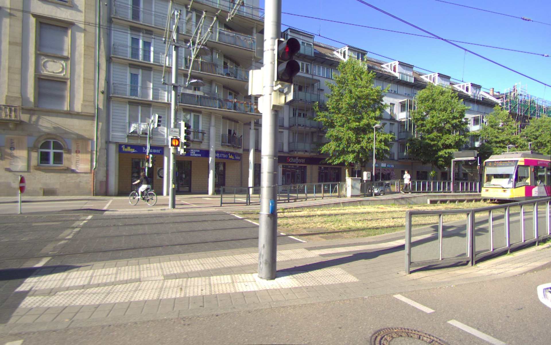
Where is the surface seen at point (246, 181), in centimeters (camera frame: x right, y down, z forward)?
(-335, 72, 3019)

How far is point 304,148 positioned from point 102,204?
21.8m

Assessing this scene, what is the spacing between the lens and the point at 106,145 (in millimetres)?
20767

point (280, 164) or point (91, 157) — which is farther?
point (280, 164)

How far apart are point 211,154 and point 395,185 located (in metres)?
15.1

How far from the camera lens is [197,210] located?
12243mm

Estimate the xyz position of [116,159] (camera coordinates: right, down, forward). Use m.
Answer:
(-12.22, -1.08, 21.38)

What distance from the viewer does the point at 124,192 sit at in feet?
79.7

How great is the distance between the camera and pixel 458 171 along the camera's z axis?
42604 mm

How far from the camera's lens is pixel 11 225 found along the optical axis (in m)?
7.99

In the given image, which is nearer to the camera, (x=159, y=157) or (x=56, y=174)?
(x=56, y=174)

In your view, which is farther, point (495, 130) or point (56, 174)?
point (495, 130)

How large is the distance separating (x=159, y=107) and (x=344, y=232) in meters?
19.6

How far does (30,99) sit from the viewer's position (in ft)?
61.2

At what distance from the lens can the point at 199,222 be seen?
8967mm

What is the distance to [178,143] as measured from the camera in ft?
41.0

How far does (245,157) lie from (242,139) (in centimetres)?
192

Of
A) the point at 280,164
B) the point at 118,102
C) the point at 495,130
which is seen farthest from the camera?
the point at 495,130

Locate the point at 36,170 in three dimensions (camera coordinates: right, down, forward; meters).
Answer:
(-16.06, -0.27, 18.77)

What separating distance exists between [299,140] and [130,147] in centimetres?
1855

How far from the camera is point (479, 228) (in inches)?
308

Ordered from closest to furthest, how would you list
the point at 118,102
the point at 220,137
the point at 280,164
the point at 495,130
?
the point at 118,102 < the point at 220,137 < the point at 280,164 < the point at 495,130

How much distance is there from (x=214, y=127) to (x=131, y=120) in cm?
677
